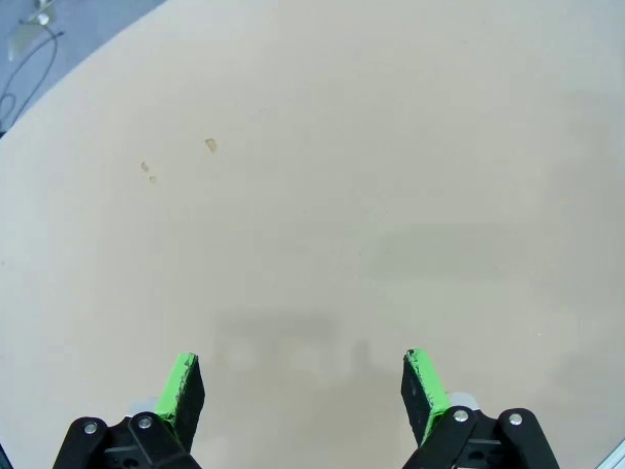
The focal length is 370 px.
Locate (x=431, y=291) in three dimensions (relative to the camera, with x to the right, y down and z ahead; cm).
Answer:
(8.1, 3.8, 24.5)

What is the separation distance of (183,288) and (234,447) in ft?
0.406

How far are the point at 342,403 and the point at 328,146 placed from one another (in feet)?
0.599

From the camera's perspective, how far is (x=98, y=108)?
11.81 inches

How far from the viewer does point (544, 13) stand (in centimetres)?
27.8

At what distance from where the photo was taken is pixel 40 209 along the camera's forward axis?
0.943 ft

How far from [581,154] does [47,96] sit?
1.709 ft

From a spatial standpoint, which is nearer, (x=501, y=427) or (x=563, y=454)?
(x=501, y=427)

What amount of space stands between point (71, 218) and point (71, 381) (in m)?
0.143

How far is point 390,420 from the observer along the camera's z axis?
0.230m

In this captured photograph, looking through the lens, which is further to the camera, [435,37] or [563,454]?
[435,37]

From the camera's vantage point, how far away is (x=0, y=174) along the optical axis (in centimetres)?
30.3

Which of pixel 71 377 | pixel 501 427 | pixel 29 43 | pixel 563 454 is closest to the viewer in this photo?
pixel 501 427

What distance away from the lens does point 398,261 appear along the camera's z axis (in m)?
0.250

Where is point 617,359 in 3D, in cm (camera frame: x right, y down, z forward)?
(24.8, 9.9, 21.8)

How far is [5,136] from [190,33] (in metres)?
0.247

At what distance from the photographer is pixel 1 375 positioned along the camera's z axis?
263 mm

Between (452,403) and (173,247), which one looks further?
(173,247)

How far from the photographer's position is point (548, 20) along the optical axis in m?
0.276

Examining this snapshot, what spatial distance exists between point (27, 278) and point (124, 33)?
26.4cm

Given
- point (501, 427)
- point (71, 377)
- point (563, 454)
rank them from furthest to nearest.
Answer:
1. point (71, 377)
2. point (563, 454)
3. point (501, 427)

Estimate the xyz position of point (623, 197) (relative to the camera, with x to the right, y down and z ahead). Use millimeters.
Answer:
(267, -34, 241)

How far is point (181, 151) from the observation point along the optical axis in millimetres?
281
